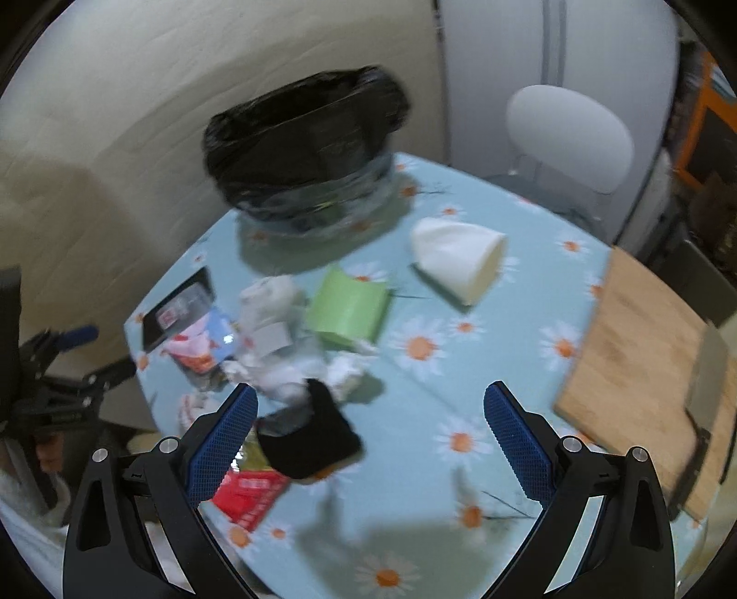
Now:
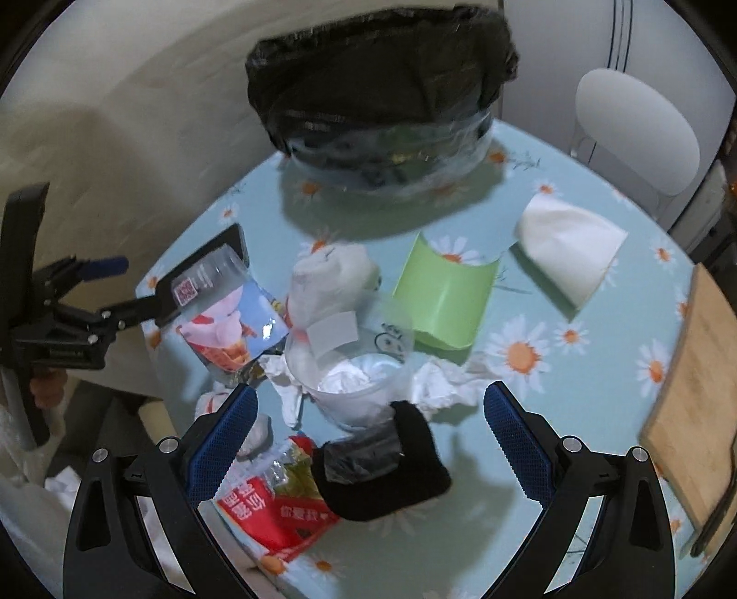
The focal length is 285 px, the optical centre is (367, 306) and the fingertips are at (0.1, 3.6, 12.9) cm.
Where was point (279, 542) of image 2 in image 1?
[239, 509]
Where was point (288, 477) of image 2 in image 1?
[247, 454]
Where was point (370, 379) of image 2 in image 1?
[301, 372]
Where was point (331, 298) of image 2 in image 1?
[266, 312]
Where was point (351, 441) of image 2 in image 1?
[280, 412]
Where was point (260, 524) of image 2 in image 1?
[225, 496]
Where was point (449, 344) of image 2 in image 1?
[357, 342]
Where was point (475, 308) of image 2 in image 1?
[373, 314]
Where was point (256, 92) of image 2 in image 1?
[210, 167]
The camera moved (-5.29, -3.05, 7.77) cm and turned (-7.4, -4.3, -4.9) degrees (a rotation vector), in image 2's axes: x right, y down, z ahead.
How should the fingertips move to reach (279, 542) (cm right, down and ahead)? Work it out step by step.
In image 1: (239, 509)
Lens distortion: too large to triangulate
Depth by eye ≈ 16.6 cm
Right of the camera ≈ -7.3 cm
Down from the camera ≈ 19.6 cm
From the fingertips = (right, down, depth) − fingertips = (-7.3, 19.6, 16.6) − (0.1, 3.6, 12.9) = (-7.4, 16.0, 3.7) cm
Between the fingers? no
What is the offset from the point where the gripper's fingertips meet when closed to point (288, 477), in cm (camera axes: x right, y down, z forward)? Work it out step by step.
In image 1: (247, 454)
Lens distortion: large, but it has little effect on this depth
Without the rotation = (247, 454) rotated by (7.4, 4.3, 4.9) degrees = (267, 398)
Disparity in y = 398 − 477 = -79 px
Pixels from centre = 398 − 306 = 92 px
Depth = (focal length × move down − pixels from centre × move ahead) / disparity = (285 × (-3.05) − 92 × 7.77) / (-79) = (-869.25 − 714.84) / (-79) = -1584.09 / (-79) = 20.1 cm
Right of the camera ≈ -6.6 cm
Down from the camera ≈ 14.4 cm
From the fingertips = (right, down, depth) − fingertips = (-6.6, 14.4, 20.1) − (0.1, 3.6, 12.9) = (-6.7, 10.8, 7.2) cm
Between the fingers? no
